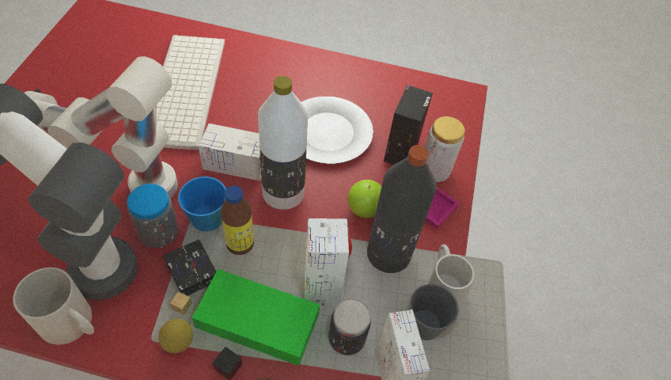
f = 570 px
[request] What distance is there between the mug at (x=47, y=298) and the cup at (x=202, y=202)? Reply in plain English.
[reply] The mug at (x=47, y=298) and the cup at (x=202, y=202) are 0.32 metres apart.
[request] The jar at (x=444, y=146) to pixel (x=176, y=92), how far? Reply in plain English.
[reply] A string stretched from the jar at (x=444, y=146) to pixel (x=176, y=92) would measure 0.63 metres.
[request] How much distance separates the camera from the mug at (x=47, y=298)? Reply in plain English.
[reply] From where the picture was taken, the mug at (x=47, y=298) is about 0.99 metres away.
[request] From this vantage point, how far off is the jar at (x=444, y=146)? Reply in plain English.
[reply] The jar at (x=444, y=146) lies at roughly 1.13 metres from the camera.
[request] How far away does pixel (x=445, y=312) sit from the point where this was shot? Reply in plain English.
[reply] Looking through the camera, pixel (x=445, y=312) is about 1.01 metres away.
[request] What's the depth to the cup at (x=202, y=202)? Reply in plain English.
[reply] The distance from the camera to the cup at (x=202, y=202) is 1.14 metres.
